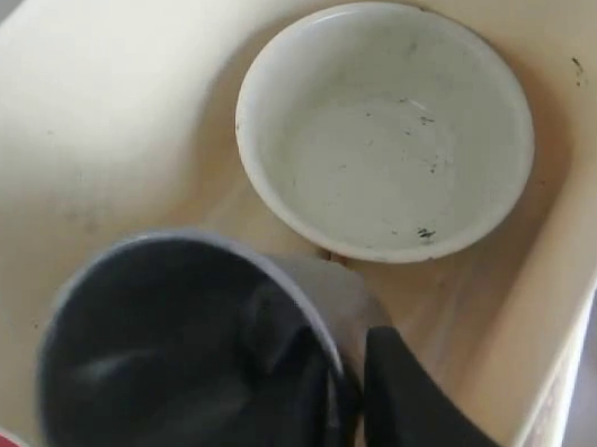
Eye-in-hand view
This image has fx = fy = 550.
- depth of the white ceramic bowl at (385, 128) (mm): 291
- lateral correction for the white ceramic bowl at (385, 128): right
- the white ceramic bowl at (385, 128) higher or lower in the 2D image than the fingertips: higher
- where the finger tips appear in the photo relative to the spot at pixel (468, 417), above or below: above
